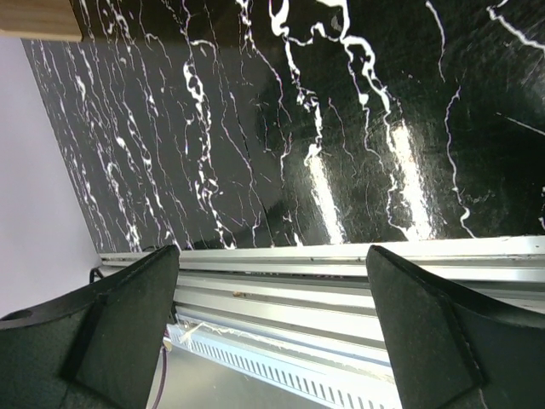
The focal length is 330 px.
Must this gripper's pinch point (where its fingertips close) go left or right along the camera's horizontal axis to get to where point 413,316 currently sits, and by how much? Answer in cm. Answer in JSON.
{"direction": "right", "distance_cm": 4.3}

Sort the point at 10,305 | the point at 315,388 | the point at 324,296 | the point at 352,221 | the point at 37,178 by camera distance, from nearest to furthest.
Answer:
the point at 352,221
the point at 324,296
the point at 315,388
the point at 10,305
the point at 37,178

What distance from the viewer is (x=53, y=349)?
0.215 ft

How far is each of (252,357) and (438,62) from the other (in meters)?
0.36

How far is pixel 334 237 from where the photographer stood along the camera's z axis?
10.77 inches

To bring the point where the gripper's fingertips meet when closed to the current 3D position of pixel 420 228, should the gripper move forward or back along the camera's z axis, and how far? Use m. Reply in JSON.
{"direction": "forward", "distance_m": 0.072}

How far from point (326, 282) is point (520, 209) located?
0.535 ft

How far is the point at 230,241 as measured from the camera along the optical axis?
0.38m

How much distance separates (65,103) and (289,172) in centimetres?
54.6

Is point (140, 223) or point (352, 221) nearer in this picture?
point (352, 221)

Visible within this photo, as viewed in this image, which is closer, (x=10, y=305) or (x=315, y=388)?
(x=315, y=388)

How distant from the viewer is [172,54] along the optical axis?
1.156 feet

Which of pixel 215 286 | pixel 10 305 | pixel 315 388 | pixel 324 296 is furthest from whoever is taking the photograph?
pixel 10 305

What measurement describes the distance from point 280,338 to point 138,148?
0.32 meters

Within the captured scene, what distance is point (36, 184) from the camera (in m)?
0.75

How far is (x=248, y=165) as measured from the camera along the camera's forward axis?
32.0 cm

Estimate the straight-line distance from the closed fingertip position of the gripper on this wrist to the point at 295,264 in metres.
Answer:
0.17

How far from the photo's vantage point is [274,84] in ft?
0.89

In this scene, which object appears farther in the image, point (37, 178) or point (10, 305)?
point (37, 178)

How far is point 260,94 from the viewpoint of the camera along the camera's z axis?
0.28m

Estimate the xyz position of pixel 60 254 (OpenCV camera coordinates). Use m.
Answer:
(-0.505, 0.109, 0.776)

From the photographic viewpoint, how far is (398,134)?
21.3 cm

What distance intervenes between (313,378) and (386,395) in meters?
0.08

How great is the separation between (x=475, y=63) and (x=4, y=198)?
0.88 m

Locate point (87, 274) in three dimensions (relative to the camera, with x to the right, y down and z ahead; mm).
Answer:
(-464, 164, 813)

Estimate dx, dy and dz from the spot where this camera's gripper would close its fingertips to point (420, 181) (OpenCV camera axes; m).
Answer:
(0.094, -0.037, 0.064)

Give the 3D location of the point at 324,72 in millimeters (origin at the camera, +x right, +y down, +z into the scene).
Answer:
(35, -96, 237)
